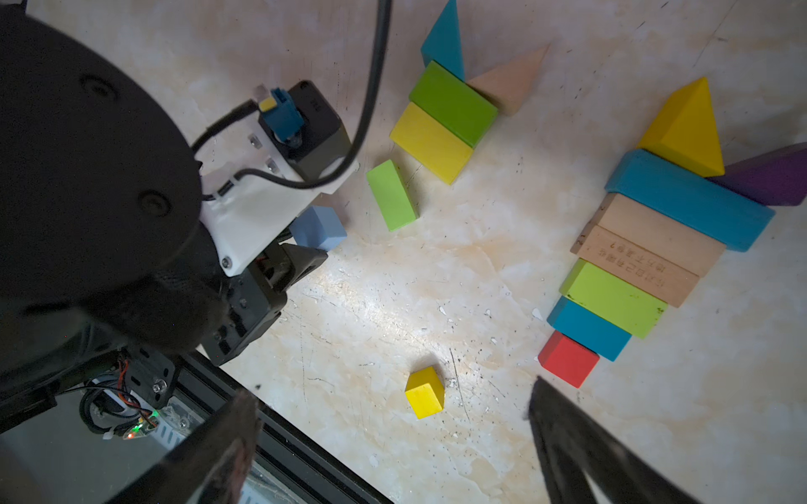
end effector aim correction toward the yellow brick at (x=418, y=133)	Right 1.7 cm and up 6.1 cm
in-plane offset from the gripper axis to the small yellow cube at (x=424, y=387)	Right 2.4 cm and down 12.2 cm
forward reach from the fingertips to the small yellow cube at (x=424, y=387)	10.1 cm
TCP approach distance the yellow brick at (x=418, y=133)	16.4 cm
